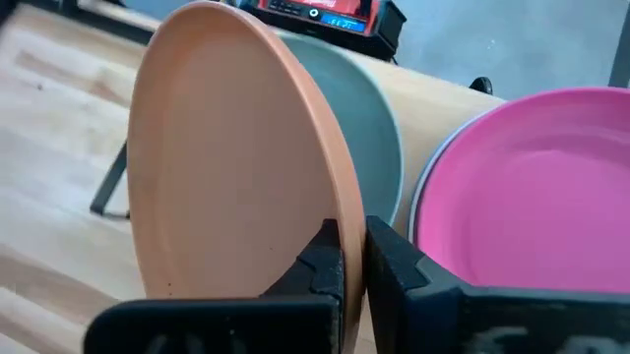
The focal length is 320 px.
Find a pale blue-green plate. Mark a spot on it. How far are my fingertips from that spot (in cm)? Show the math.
Where the fingertips would meet: at (352, 232), depth ≈ 10.9 cm
Pale blue-green plate: at (379, 147), depth ≈ 20.0 cm
Ahead = object depth - fingertip depth = 20.0 - 10.9 = 9.1 cm
Right of the fingertips ≈ 2.6 cm
Down from the fingertips ≈ -3.7 cm
Straight-line distance = √(ahead² + right² + down²) = √(9.1² + 2.6² + (-3.7)²) = 10.2 cm
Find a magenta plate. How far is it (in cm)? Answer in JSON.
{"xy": [536, 187], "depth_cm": 21.6}
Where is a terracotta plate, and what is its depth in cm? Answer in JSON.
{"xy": [236, 156], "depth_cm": 15.7}
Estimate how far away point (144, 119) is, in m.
0.193
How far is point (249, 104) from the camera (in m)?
0.144
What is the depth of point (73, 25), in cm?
48.1
